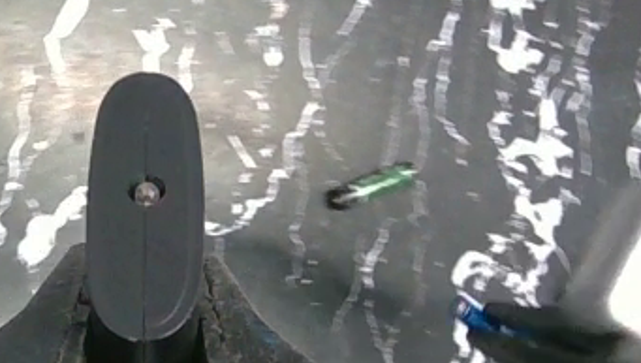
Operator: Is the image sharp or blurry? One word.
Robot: Blurry
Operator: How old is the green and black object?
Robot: Can't tell from a photo.
Operator: Need the farther of the point at (79, 104) and the point at (429, 187) from the camera.
Robot: The more distant is the point at (429, 187).
Operator: Are the camera and the point at (459, 247) less than 69 cm apart? Write 1 for yes and 0 for no.
Robot: 1
Operator: dist the point at (0, 237) to the point seen at (143, 189) (centimeters)?
Robot: Just about 23.6 cm.
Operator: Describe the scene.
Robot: A small green and black object lies on a shiny grey surface covered in bright, streaky reflections. A dark grey gripper finger with a screw in it fills the left side. At the lower right there is a small blue item next to a blurry dark shape.
Operator: What's the camera's distance to the point seen at (143, 189) (centimeters)?
Robot: 9.9 cm or so.
